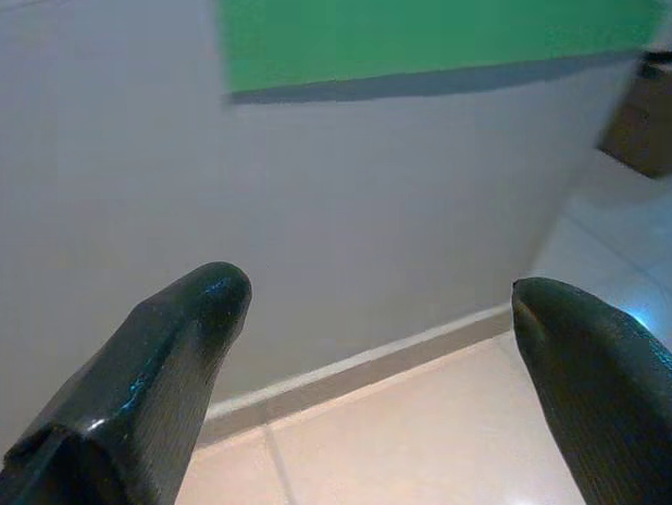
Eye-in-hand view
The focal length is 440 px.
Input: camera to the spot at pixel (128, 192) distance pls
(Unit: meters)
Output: 0.471
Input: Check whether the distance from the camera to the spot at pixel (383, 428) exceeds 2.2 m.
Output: no
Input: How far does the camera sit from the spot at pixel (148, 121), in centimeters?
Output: 43.2
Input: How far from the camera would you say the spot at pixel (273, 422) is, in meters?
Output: 0.892
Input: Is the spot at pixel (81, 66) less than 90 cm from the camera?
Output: yes
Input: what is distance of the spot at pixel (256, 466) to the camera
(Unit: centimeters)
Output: 85.4
